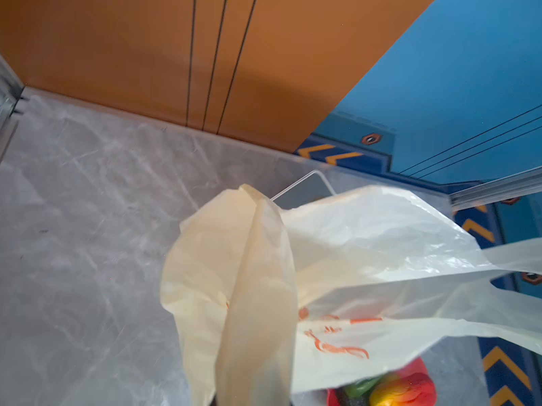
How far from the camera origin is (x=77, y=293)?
1.156ft

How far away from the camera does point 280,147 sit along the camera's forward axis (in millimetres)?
588

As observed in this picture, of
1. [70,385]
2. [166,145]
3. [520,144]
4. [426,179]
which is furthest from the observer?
[426,179]

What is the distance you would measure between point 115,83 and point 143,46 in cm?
11.6

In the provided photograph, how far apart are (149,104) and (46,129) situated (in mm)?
193

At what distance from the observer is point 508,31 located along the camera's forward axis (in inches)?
12.85

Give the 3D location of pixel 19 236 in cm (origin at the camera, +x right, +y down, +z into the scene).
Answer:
(-41.6, 5.2, 34.0)

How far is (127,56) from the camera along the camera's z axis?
0.354 meters

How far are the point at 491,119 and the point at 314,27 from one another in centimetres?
40.8

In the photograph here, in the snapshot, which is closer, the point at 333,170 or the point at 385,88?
the point at 385,88

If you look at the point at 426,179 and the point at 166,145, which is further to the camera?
the point at 426,179

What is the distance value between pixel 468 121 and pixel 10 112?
893 millimetres

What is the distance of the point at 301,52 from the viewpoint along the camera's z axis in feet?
1.150

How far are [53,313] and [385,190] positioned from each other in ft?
1.601

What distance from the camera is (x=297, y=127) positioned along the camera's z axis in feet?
1.690

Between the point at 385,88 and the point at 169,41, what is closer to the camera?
the point at 169,41

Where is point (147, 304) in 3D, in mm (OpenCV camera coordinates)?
(-219, 168, 387)

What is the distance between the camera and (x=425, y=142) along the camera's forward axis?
0.559m

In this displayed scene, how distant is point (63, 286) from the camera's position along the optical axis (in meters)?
0.347

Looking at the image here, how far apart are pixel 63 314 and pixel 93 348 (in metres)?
0.070

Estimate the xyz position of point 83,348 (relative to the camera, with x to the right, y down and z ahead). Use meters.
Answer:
(-0.298, 0.217, 0.339)

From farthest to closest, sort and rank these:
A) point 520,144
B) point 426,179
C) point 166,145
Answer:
1. point 426,179
2. point 520,144
3. point 166,145

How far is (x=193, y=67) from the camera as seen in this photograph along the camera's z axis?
375 mm
